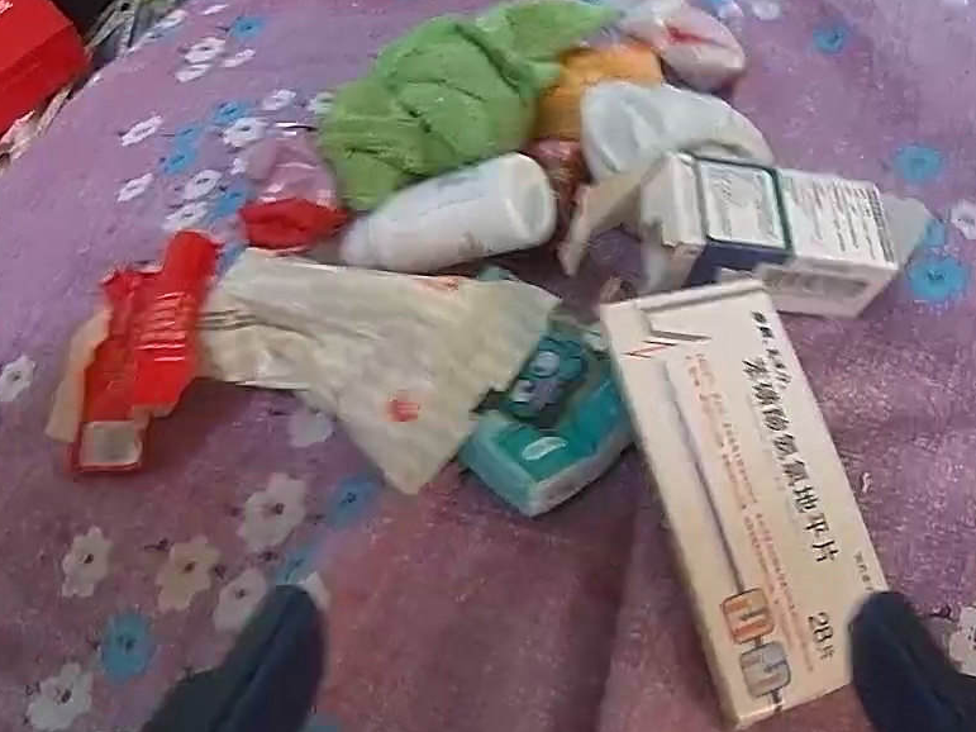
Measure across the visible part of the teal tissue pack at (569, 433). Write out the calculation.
Actual span: about 3.7 cm
Endpoints: (510, 386), (611, 466)
Apparent span = sqrt((611 - 510)^2 + (466 - 386)^2) = 129 px
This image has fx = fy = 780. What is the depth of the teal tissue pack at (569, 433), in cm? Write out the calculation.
Depth = focal length * actual span / apparent span = 780 * 3.7 / 129 = 22.4 cm
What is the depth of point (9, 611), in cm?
20.6
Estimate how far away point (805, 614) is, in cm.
18.2
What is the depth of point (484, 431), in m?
0.216
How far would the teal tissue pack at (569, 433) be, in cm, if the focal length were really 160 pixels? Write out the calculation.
Depth = focal length * actual span / apparent span = 160 * 3.7 / 129 = 4.6 cm
